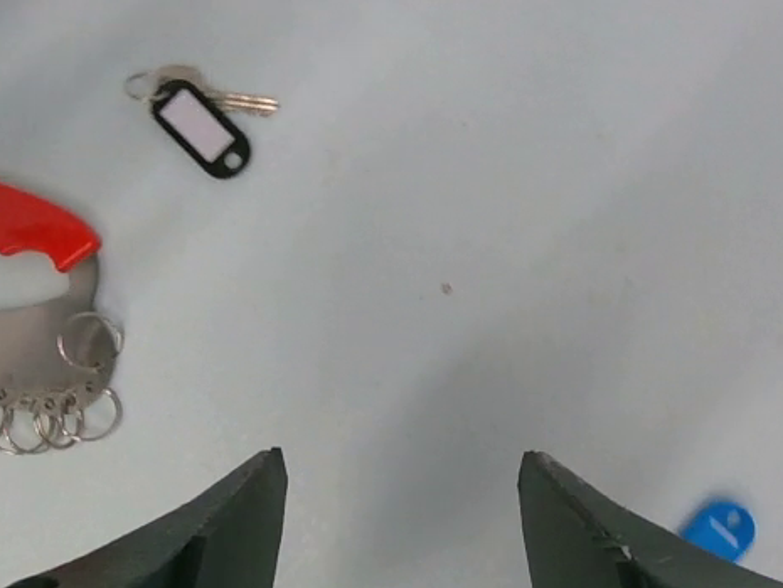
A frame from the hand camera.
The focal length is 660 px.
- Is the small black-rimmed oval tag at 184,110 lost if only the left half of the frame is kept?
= no
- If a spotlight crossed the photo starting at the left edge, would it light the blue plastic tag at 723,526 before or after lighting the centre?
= after
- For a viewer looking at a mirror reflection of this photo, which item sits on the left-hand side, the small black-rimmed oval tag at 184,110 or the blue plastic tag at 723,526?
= the blue plastic tag
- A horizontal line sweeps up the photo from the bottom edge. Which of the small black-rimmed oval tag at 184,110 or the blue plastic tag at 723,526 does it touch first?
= the blue plastic tag
